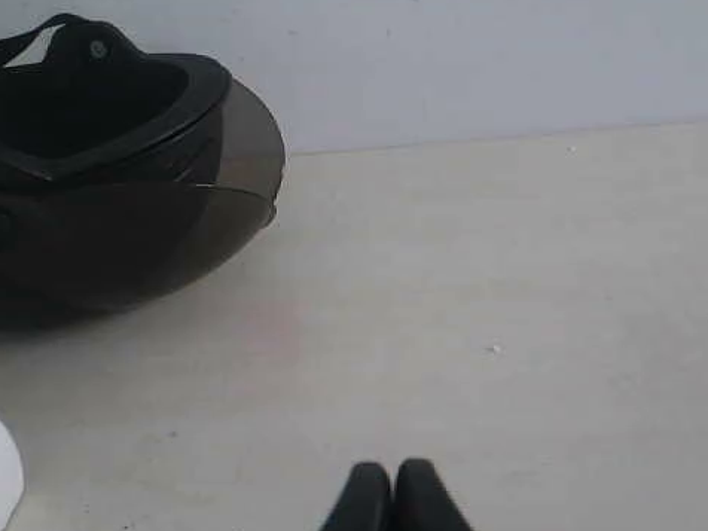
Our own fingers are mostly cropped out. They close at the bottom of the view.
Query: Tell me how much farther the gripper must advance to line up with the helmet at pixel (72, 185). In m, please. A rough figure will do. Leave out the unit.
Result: 0.25
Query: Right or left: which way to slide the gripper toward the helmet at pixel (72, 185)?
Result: left
